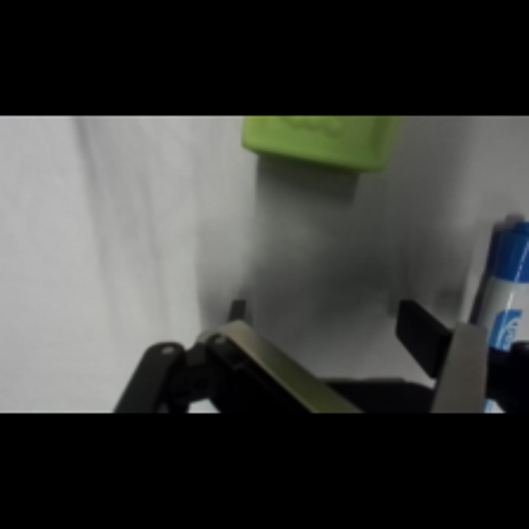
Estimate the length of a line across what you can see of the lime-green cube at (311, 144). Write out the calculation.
Actual span: about 5.2 cm
Opposite edges: (244, 144), (390, 144)
Span in the image = 390 - 244 = 146 px
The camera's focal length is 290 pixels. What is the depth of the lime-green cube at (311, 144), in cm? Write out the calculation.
Depth = focal length * actual span / span in the image = 290 * 5.2 / 146 = 10.3 cm
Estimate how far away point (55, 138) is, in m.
0.16
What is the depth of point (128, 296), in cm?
18.4
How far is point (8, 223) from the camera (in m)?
0.18
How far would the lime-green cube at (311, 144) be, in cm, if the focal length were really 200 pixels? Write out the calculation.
Depth = focal length * actual span / span in the image = 200 * 5.2 / 146 = 7.1 cm
